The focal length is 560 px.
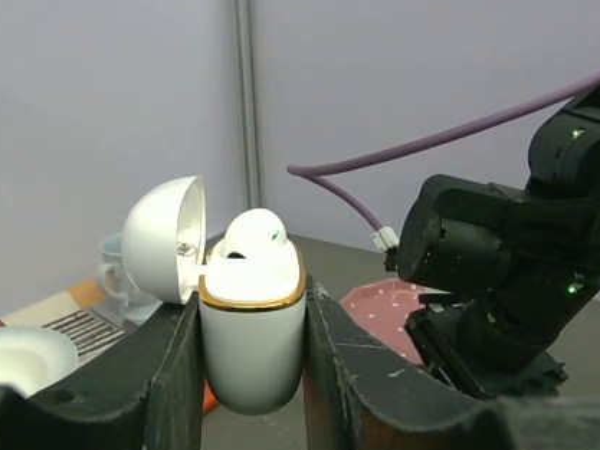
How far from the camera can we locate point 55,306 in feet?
2.312

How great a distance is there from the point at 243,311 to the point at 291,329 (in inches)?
0.45

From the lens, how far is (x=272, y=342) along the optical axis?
0.364 ft

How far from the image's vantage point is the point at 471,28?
761mm

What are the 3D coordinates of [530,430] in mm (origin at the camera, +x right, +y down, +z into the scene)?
(13, 12, 34)

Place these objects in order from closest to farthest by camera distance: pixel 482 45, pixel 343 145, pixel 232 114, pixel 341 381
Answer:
1. pixel 341 381
2. pixel 482 45
3. pixel 343 145
4. pixel 232 114

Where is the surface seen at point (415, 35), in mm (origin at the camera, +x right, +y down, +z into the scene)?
(161, -269, 808)

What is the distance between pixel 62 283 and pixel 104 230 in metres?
0.098

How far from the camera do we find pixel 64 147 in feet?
2.396

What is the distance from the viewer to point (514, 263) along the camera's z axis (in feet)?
1.167

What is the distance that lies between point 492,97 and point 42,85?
0.592 meters

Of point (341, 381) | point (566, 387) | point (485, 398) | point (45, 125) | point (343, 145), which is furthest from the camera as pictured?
point (343, 145)

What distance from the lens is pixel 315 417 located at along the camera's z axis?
103 mm

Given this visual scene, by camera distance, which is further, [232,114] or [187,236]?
[232,114]

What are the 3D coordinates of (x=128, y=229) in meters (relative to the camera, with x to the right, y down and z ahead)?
(-0.035, 0.001, 0.112)

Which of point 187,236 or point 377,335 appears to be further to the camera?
point 377,335

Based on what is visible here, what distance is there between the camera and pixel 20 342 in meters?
0.583

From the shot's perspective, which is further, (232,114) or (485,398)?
(232,114)

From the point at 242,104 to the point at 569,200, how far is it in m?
0.745

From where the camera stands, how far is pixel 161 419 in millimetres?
74

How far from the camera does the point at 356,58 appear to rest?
87.1cm

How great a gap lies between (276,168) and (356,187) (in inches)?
6.52

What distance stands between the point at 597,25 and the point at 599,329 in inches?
13.86
